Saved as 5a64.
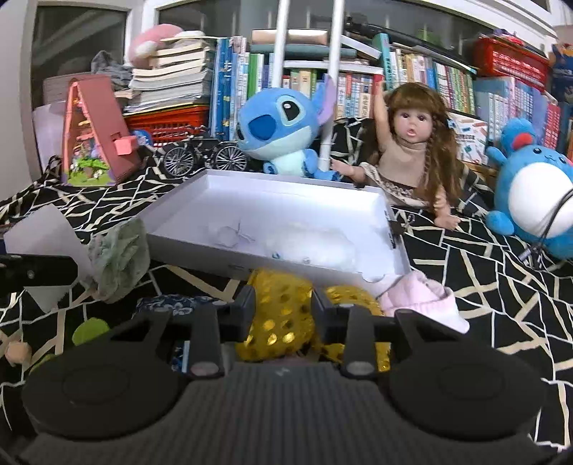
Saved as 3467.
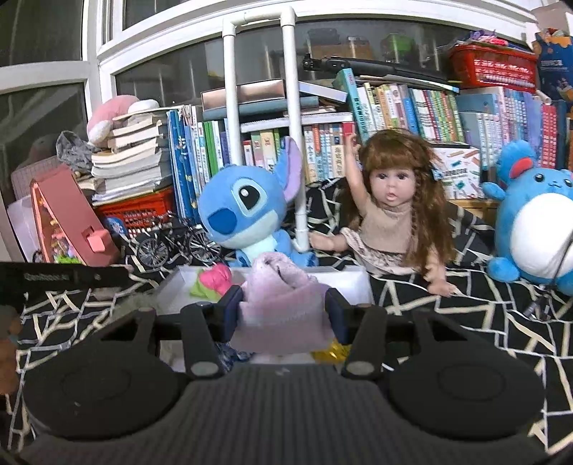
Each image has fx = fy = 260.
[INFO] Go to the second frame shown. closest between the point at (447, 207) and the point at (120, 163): The point at (447, 207).
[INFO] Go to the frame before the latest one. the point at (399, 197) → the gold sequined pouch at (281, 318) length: 35.4 cm.
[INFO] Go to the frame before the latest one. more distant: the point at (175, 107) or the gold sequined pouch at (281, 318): The point at (175, 107).
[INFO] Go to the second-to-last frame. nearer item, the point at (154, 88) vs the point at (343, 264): The point at (343, 264).
